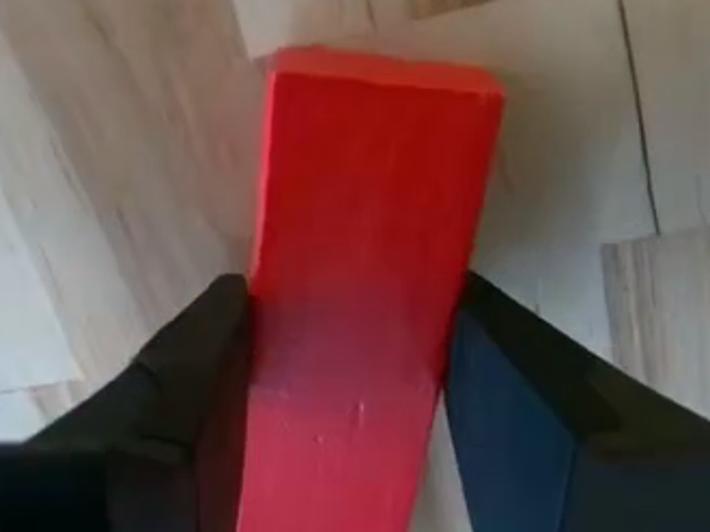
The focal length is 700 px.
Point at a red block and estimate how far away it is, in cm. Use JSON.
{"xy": [379, 138], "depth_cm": 8.5}
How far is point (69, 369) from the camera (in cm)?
12.2
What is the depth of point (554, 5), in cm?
9.2
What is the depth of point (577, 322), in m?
0.111
